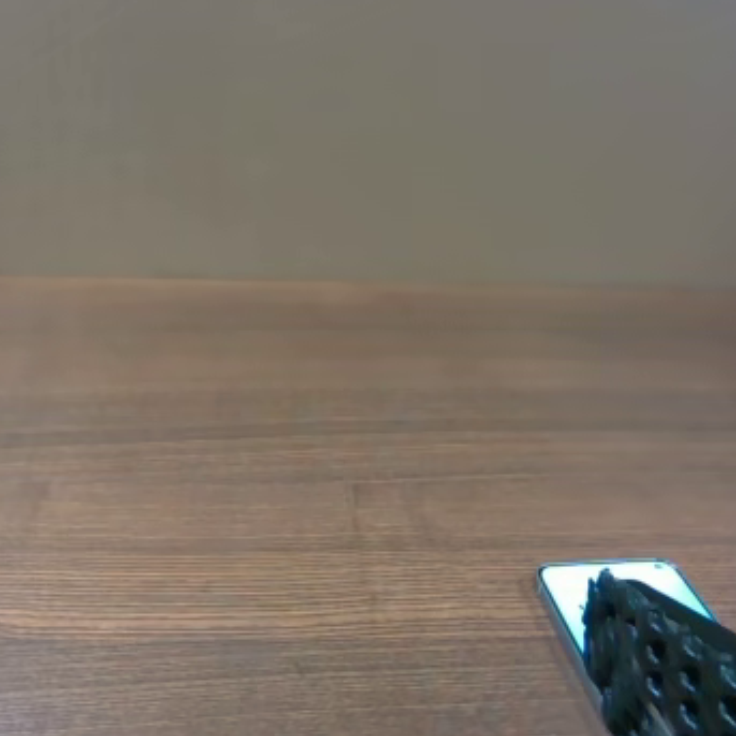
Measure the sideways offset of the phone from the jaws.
135 mm to the right
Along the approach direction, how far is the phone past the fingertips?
roughly 177 mm
